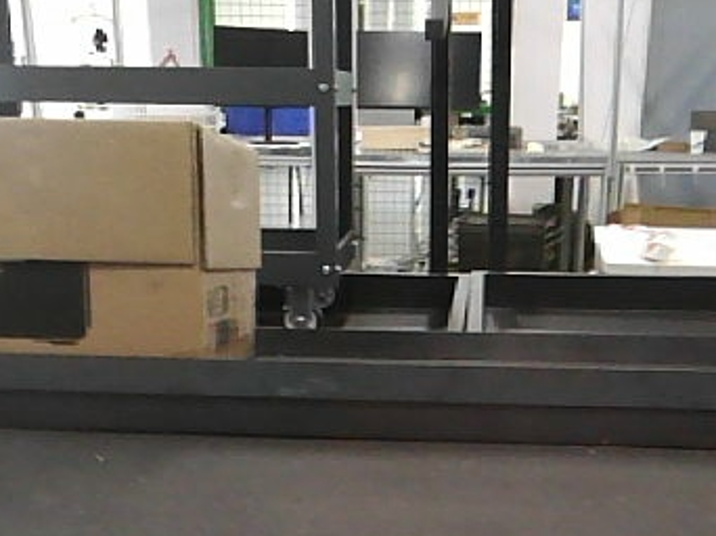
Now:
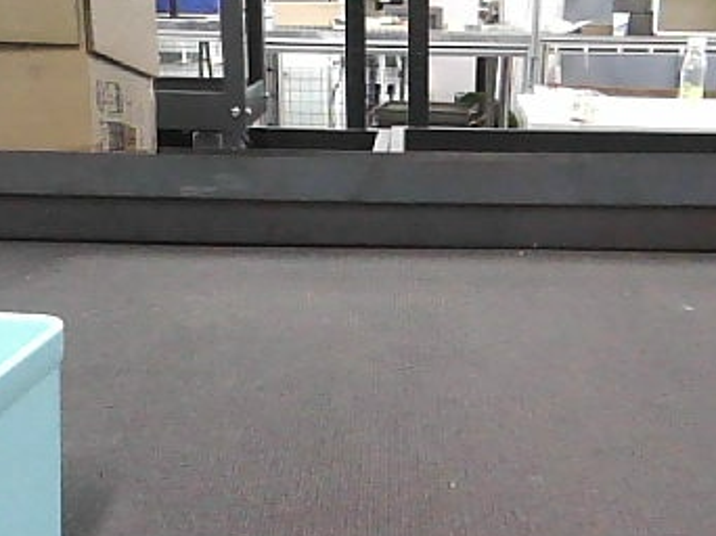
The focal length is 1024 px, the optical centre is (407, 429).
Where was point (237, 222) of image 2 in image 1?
[328, 419]
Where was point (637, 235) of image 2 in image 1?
[703, 435]
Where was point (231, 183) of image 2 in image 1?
[324, 386]
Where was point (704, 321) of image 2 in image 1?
out of view
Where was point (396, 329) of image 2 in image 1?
out of view
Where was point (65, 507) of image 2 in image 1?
out of view
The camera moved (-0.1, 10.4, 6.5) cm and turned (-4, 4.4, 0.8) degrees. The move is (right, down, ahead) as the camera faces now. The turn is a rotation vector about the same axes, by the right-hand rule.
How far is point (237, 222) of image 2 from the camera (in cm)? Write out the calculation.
In image 1: (328, 419)
Lens distortion: small
Corrected for the turn = (328, 419) rotated by (4, -4.4, -0.8) degrees = (247, 349)
Disparity in y = 349 - 222 = 127 px
Pixels from centre = 349 - 429 = -80 px
Depth = (focal length * move down - pixels from centre * move ahead) / disparity = (1024 * 10.4 - (-80) * 6.5) / 127 = (10649.6 - (-520)) / 127 = 11169.6 / 127 = 87.9 cm
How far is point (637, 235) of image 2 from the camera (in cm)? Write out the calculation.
In image 1: (703, 435)
Lens distortion: small
Corrected for the turn = (703, 435) rotated by (4, -4.4, -0.8) degrees = (620, 360)
Disparity in y = 360 - 235 = 125 px
Pixels from centre = 360 - 429 = -69 px
Depth = (focal length * move down - pixels from centre * move ahead) / disparity = (1024 * 10.4 - (-69) * 6.5) / 125 = (10649.6 - (-448.5)) / 125 = 11098.1 / 125 = 88.8 cm
